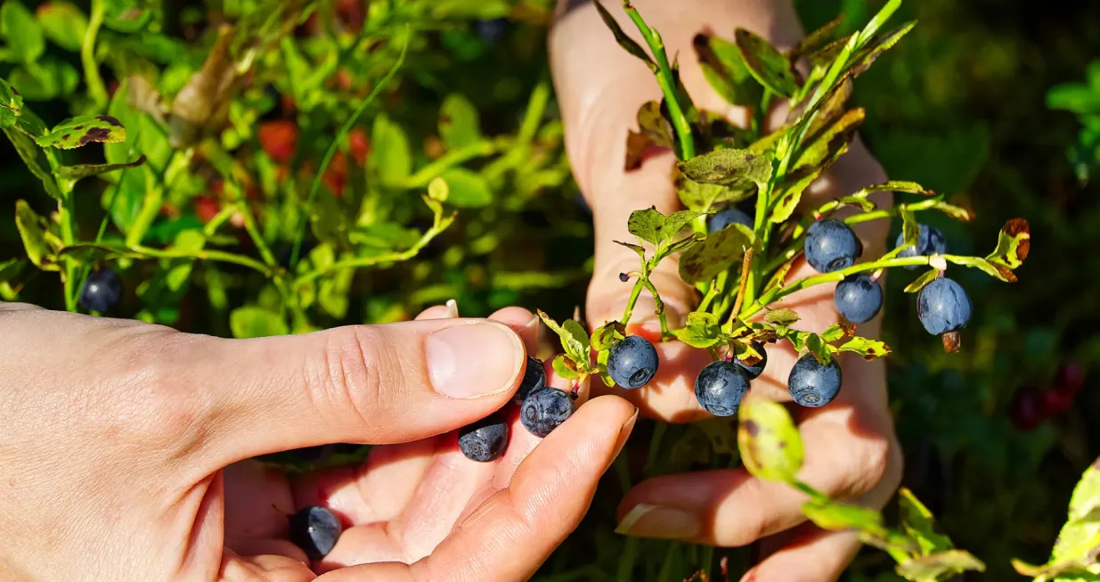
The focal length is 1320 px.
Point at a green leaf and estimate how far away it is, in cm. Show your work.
Location: (729, 168)
Edge pixels: (679, 167), (771, 168)
Size in the image = sqrt((771 - 679)^2 + (168 - 167)^2) = 92 px
Real size: about 1.8 cm
Depth = focal length * real size / size in the image = 1320 * 1.8 / 92 = 25.8 cm
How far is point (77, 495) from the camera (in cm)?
27.7
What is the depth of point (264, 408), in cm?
27.6
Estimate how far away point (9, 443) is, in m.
0.275
